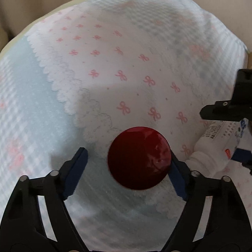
Question: What distance separates the quilted cloth seen at (28, 120) from the camera, in millimeters? Leave out the unit.
Answer: 114

Question: I need the actual distance from the quilted cloth seen at (28, 120) to the spot at (70, 59), not the on-screen one. [millimeters] Leave out the unit.
Answer: 99

Question: What depth does the camera see the spot at (212, 51) at, in millimeters? Leave out the unit.
Answer: 149

Question: Taking the spot at (208, 145) as the closer one, how much farther is the spot at (116, 63), in millimeters? Leave out the unit.
Answer: 33

Question: is the spot at (131, 175) closer than 37 mm to the camera
True or false?
Answer: false

Question: Depth reading at the spot at (193, 36), in millimeters? Leave out the unit.
Answer: 153

Question: For the log: distance between the spot at (46, 106) and the spot at (116, 63), in millimeters? Leave out the unit.
Answer: 102

